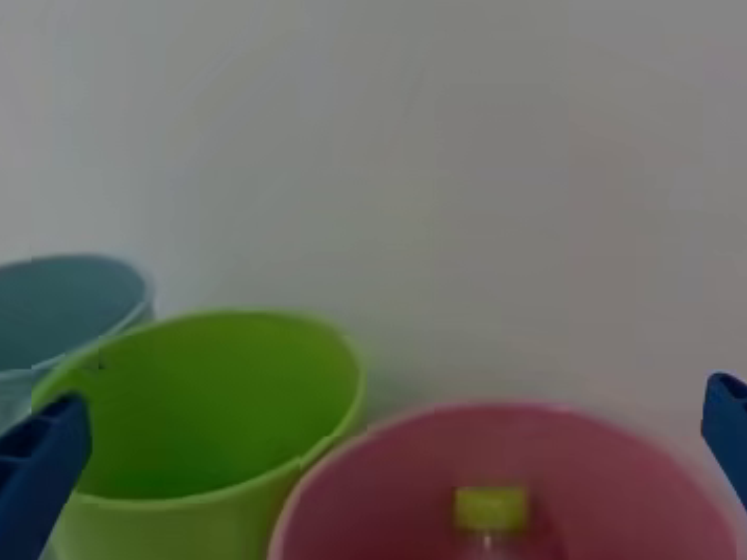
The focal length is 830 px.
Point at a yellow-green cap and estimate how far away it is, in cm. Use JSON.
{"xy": [468, 506], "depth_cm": 35.8}
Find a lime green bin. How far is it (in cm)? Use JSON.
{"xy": [164, 548], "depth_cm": 33.0}
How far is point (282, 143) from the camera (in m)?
0.515
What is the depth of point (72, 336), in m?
0.555
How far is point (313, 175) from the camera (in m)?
0.505
